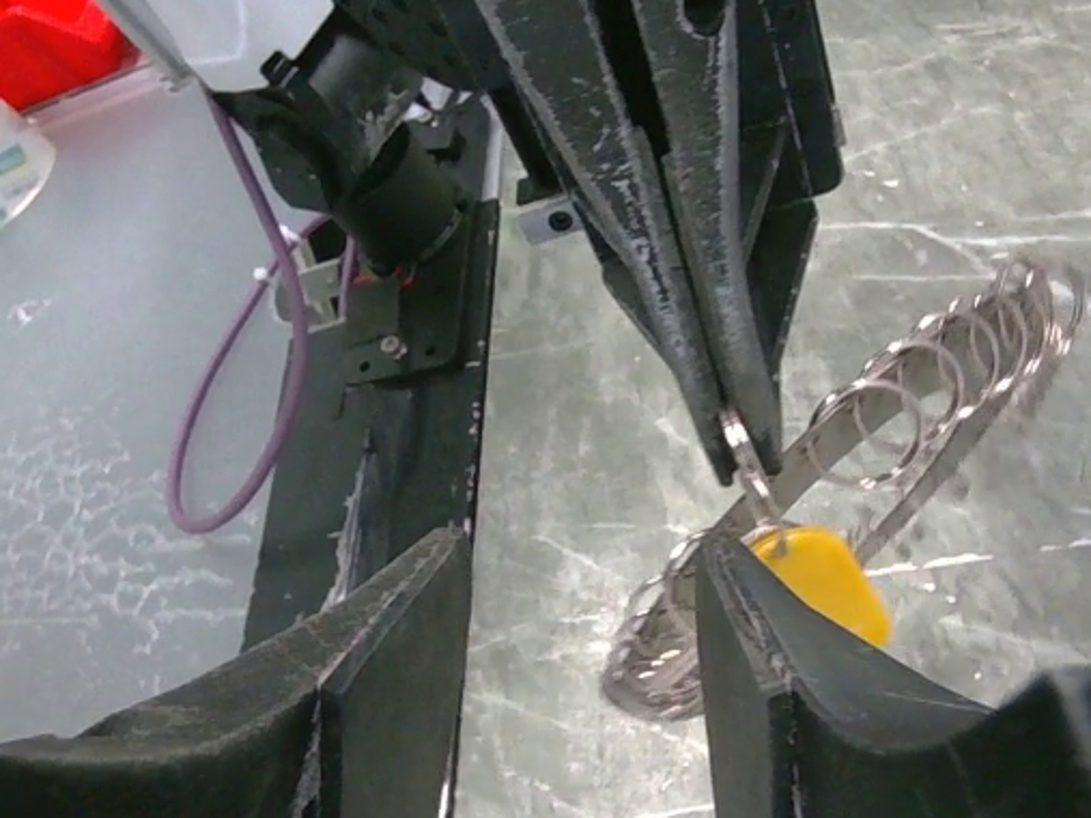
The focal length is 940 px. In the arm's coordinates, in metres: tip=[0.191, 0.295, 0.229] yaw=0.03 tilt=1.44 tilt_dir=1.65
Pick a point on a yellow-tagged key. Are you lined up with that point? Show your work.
Yellow-tagged key: at (814, 562)
Where the gripper would land, going straight down: (824, 803)
Offset right in the picture ≈ 0.032 m
Offset up in the picture ≈ 0.006 m
Picture right, in the arm's axes = (cos(yaw), sin(yaw)) = (cos(0.03), sin(0.03)) = (1.000, 0.030)
Picture up, in the arm's axes = (-sin(yaw), cos(yaw)) = (-0.030, 1.000)
Move = offset right * picture right + offset up * picture up = 0.032 * (1.000, 0.030) + 0.006 * (-0.030, 1.000) = (0.032, 0.007) m
New position = tip + move = (0.191, 0.295) + (0.032, 0.007) = (0.223, 0.302) m
Distance to move = sqrt(0.032^2 + 0.007^2) = 0.033 m
Lined up (within 0.02 m)? 0.033 >= 0.02, so no
